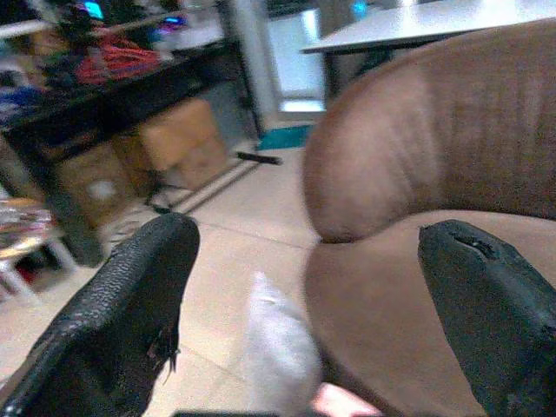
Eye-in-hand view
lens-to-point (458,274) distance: 3.2 in.
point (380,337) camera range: 23.4 in.
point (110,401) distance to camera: 2.5 in.
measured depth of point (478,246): 3.1 in.
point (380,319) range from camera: 24.2 in.
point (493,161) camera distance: 29.9 in.
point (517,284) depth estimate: 2.6 in.
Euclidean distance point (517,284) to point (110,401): 3.0 in.
